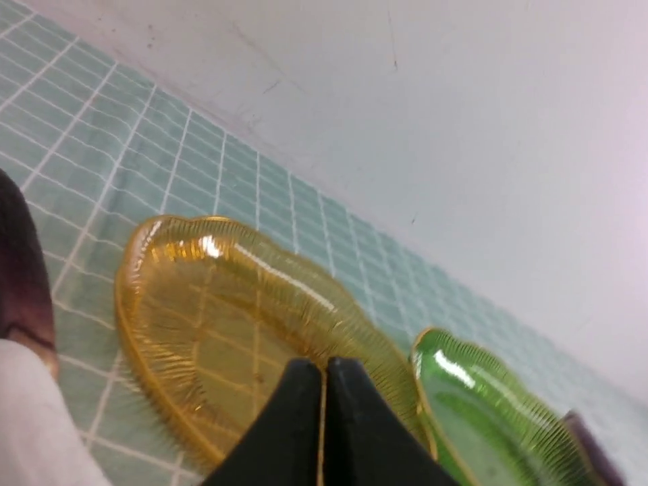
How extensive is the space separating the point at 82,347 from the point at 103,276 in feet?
0.232

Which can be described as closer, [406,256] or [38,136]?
[38,136]

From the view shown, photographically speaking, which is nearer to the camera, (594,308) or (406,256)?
(406,256)

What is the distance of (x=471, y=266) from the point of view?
905mm

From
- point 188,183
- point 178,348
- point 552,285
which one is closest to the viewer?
point 178,348

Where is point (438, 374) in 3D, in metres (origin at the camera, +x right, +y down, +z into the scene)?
(0.106, 0.122, 0.566)

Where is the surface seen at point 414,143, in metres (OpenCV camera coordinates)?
(0.119, -0.130, 0.802)

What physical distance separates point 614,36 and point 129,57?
0.578 meters

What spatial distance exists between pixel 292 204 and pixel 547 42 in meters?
0.364

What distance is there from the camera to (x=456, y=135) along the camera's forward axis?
0.799 meters

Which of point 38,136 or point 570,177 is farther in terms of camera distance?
point 570,177

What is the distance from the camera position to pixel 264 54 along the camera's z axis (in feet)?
2.404

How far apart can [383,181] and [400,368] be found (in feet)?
1.277

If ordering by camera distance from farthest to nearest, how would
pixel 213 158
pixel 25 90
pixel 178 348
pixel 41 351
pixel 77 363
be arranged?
pixel 213 158, pixel 25 90, pixel 178 348, pixel 77 363, pixel 41 351

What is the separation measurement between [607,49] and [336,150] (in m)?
0.349

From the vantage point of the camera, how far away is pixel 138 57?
0.723 meters

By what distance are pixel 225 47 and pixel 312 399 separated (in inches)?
27.13

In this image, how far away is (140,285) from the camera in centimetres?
39.7

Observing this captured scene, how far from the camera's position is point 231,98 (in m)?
0.755

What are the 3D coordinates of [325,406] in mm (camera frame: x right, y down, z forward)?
(0, 27, 99)

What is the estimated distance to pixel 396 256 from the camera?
0.820 metres

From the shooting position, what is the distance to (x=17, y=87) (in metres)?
0.513

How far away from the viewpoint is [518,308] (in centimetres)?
95.0
